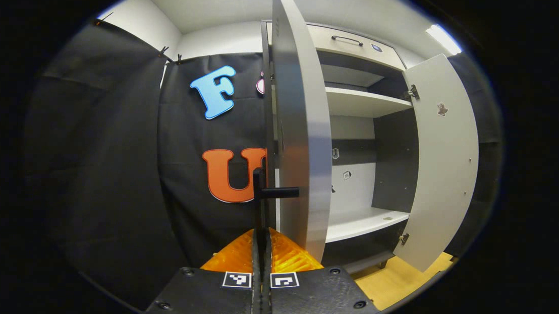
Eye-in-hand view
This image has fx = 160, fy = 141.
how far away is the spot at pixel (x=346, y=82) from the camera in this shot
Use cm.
59.5 cm
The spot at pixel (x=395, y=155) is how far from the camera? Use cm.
50.9 cm
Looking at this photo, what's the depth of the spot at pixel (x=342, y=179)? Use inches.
25.1 in
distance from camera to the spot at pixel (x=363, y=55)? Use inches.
13.7 in
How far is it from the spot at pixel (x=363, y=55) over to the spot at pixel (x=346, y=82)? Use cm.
25.0 cm
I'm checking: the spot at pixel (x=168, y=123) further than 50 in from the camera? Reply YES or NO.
NO
